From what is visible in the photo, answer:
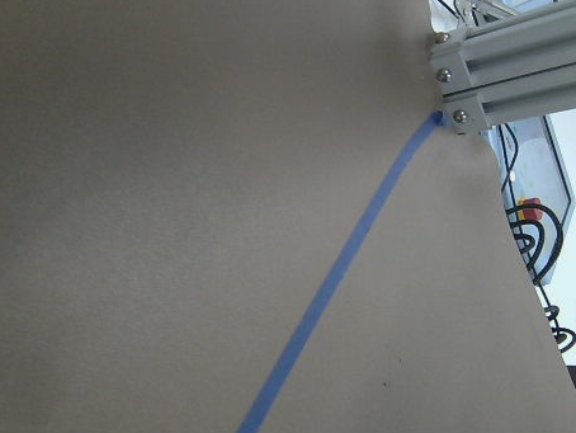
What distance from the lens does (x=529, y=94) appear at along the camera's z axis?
0.380 metres

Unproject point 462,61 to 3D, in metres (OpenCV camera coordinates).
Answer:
(0.112, -0.100, 0.379)

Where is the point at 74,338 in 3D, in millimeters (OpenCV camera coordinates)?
(-70, 40, 194)

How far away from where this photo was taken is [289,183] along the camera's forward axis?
282 mm

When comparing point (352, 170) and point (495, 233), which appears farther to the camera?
point (495, 233)

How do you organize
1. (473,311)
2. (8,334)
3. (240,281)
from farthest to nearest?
(473,311) > (240,281) > (8,334)

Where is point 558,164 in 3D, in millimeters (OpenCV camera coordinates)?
(395, -76, 847)

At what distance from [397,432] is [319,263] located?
0.116m

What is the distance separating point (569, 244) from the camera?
0.899 m

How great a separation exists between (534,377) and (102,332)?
41.7 cm

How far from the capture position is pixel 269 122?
0.276 m

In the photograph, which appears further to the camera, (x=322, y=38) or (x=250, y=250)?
(x=322, y=38)

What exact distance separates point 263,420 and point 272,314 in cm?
4.6

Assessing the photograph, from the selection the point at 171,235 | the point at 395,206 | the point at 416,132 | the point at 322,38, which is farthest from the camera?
the point at 416,132

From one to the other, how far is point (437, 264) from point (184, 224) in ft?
0.678

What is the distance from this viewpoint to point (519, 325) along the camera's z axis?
0.481 meters

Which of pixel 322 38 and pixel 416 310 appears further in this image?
pixel 416 310

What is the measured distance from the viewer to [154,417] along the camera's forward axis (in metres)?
0.213

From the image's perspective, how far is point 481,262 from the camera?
0.437 metres

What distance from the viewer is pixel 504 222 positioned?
478 millimetres

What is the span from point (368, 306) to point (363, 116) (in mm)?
108

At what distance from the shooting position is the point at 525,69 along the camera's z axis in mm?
365

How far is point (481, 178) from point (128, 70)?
1.014ft
